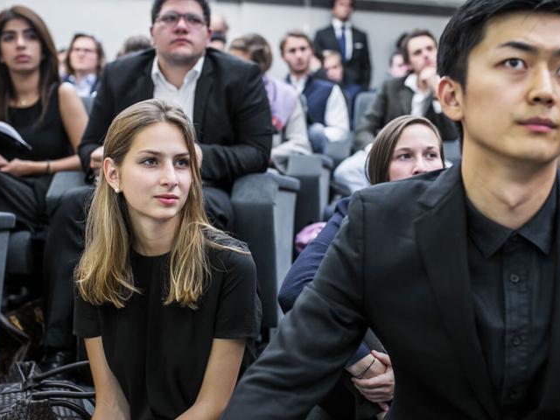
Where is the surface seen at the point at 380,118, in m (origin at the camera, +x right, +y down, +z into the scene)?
(0.50, -0.45, 4.48)

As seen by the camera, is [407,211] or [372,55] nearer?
[407,211]

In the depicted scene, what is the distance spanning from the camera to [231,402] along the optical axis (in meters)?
1.21

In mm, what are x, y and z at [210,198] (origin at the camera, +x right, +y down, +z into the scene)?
(-205, -35, 2649)

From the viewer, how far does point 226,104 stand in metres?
2.98

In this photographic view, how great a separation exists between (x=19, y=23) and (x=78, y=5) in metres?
4.69

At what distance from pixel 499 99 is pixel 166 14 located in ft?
6.84

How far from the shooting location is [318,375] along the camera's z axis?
1213 millimetres

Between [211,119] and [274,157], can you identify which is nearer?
[211,119]

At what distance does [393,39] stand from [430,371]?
289 inches

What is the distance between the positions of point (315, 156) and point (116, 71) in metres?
0.98

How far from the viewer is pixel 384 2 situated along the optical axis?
8163mm

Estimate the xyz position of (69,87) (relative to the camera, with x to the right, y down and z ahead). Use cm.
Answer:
(-77, -44, 327)

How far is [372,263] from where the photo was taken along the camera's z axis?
1199 millimetres

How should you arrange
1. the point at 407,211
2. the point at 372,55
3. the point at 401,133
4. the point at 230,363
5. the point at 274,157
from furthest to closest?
1. the point at 372,55
2. the point at 274,157
3. the point at 401,133
4. the point at 230,363
5. the point at 407,211

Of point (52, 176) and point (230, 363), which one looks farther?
point (52, 176)

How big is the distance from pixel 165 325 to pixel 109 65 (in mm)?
1396

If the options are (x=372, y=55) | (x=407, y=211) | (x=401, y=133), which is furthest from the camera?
(x=372, y=55)

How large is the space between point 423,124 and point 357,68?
538 cm

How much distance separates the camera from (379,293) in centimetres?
120

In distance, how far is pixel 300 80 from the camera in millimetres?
5411

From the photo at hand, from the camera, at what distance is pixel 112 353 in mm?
1894

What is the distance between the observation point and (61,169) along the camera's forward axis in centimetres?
316
